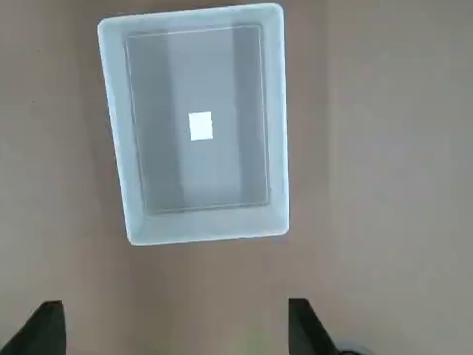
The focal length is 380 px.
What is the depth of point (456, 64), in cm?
58.1
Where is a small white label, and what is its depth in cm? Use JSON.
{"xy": [200, 120], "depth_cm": 61.0}
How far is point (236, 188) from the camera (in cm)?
63.9
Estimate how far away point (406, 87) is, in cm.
59.1
